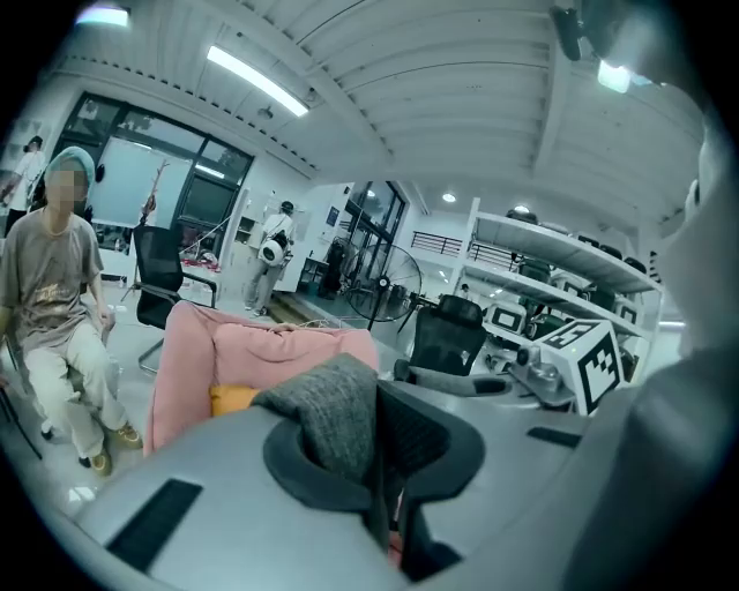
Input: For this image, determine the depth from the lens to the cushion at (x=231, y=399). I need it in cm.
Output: 31.9cm
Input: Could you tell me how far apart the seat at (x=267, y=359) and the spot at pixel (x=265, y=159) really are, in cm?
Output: 377.8cm
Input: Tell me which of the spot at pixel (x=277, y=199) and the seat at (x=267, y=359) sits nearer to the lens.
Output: The seat at (x=267, y=359)
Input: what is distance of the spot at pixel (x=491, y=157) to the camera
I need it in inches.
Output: 60.2in
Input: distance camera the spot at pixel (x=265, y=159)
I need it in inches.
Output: 97.6in
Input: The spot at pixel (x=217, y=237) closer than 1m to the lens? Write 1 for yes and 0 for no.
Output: 0
